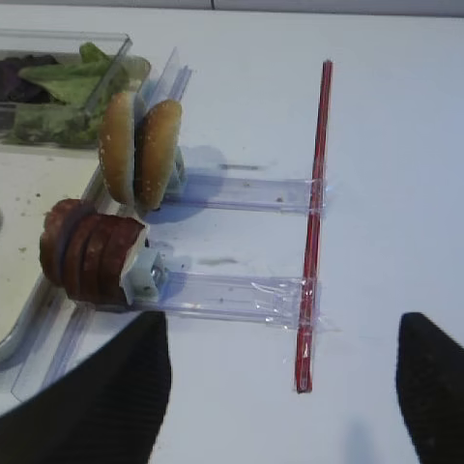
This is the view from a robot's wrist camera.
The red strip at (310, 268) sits twenty-six centimetres from the gripper's fingertips.
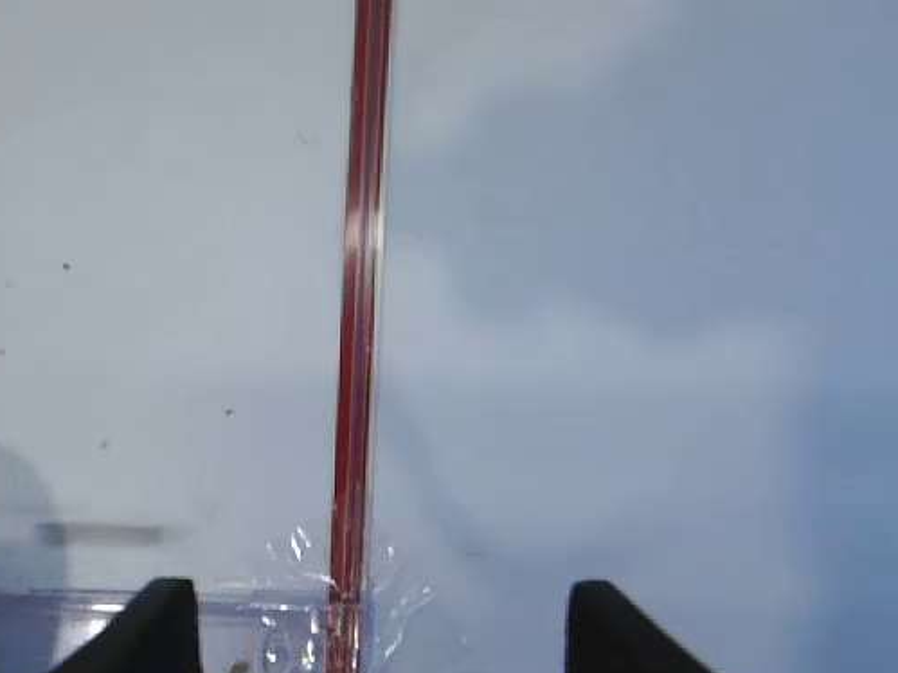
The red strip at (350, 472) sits sixteen centimetres from the gripper's fingertips.
